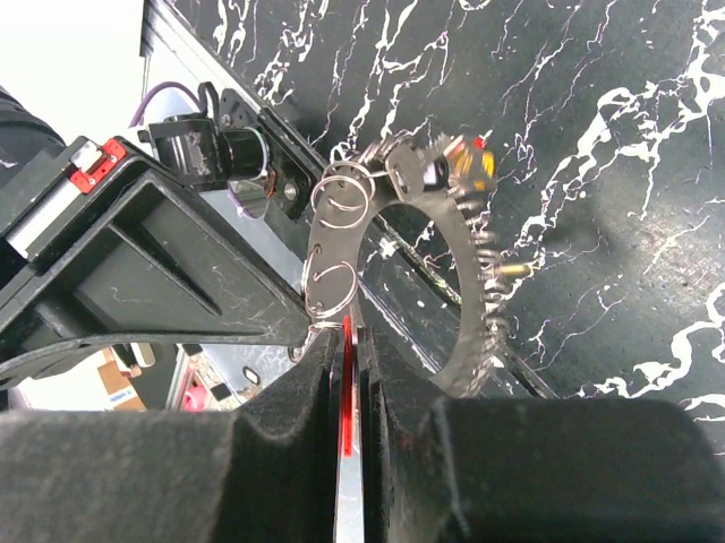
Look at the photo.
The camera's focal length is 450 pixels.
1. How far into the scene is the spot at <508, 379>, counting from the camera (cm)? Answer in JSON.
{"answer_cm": 42.1}
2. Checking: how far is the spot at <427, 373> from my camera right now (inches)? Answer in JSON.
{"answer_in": 18.8}
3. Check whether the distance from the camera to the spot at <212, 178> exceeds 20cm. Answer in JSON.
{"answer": true}
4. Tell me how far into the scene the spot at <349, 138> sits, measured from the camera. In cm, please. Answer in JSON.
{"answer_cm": 46.9}
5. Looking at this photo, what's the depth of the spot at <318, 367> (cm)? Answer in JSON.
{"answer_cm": 10.3}
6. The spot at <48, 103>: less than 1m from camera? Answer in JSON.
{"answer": true}
